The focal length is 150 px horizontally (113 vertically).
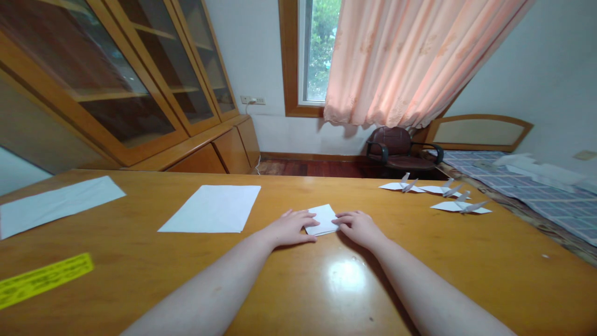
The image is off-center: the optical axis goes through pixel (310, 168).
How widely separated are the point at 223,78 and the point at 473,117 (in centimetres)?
272.8

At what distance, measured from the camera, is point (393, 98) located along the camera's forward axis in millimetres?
1437

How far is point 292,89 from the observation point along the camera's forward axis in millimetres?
1454

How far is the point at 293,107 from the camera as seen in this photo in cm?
158.8

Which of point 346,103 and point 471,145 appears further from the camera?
point 471,145

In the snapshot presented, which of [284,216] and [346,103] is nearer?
[284,216]

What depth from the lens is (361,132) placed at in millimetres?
1827

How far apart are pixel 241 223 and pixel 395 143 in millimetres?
1834

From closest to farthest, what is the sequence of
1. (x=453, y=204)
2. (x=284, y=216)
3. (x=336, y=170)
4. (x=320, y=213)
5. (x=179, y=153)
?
1. (x=284, y=216)
2. (x=320, y=213)
3. (x=453, y=204)
4. (x=179, y=153)
5. (x=336, y=170)

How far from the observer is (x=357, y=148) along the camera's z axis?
2.029m

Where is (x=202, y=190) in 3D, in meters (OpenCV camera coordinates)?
(-0.388, 0.107, 0.523)

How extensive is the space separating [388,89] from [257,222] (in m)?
1.781

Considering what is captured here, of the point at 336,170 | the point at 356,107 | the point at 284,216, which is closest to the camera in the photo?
the point at 284,216

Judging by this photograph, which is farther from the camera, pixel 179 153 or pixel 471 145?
pixel 471 145

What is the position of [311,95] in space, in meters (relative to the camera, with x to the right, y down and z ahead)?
(0.040, -4.060, 6.195)

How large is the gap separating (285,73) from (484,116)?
2340 millimetres

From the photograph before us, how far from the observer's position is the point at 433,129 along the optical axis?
1632 millimetres

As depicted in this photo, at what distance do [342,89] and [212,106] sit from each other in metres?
1.166

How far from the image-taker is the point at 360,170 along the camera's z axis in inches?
79.03

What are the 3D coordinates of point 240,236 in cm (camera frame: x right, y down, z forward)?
(-18.1, 23.5, 37.7)

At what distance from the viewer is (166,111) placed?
2.594ft

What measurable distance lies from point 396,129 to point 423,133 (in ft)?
1.154

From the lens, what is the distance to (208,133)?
3.425 feet
